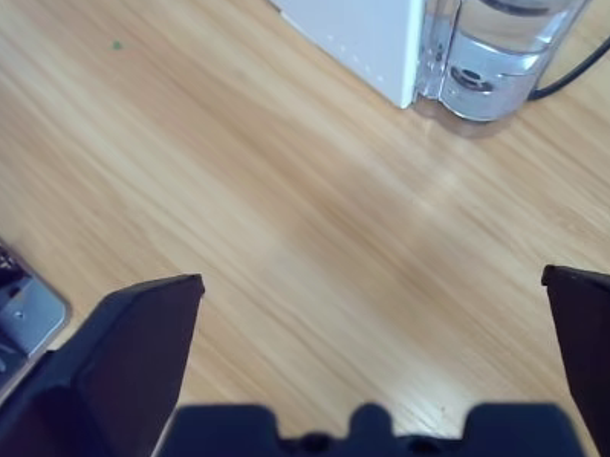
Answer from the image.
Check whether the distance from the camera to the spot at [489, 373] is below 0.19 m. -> no
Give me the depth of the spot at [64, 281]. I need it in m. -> 0.359
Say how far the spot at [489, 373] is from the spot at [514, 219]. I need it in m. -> 0.114
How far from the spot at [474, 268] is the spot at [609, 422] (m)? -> 0.244
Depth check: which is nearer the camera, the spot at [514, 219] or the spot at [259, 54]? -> spot at [514, 219]
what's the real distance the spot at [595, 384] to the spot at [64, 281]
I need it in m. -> 0.361
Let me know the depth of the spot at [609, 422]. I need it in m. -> 0.078
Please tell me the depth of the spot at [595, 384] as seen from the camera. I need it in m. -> 0.085
